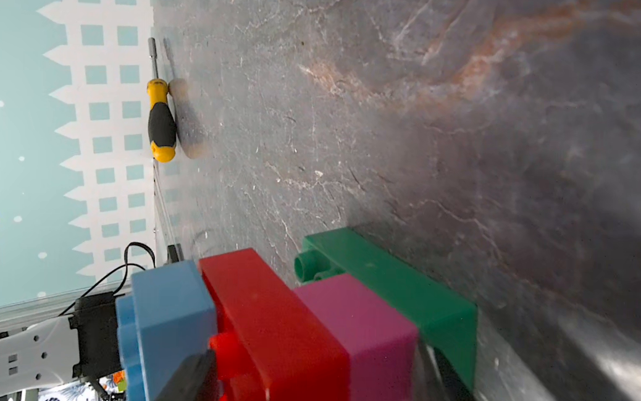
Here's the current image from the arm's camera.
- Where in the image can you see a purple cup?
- No purple cup in view, so I can't say.
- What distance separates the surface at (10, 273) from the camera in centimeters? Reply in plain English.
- I'd say 77.8 cm.
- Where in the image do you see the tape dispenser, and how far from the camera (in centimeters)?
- The camera can't see the tape dispenser from here.
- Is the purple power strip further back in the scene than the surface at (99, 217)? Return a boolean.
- There isn't a purple power strip in this view.
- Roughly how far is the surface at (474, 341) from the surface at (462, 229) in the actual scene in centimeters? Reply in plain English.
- I get 2.7 cm.
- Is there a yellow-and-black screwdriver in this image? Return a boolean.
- true
